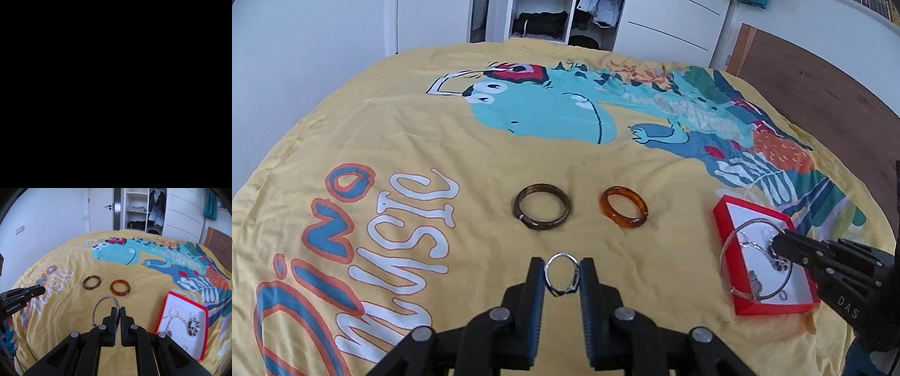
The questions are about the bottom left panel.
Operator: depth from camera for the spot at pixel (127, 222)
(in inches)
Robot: Roughly 51.5in.
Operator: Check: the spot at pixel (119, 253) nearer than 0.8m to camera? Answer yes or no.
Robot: Yes.
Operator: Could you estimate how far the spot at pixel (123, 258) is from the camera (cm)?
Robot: Roughly 49.0cm.
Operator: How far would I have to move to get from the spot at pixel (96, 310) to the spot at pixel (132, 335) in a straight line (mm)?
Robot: Roughly 221mm.
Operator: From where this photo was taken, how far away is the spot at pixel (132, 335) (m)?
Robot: Roughly 0.072m.
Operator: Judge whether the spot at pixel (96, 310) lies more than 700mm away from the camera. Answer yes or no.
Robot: No.
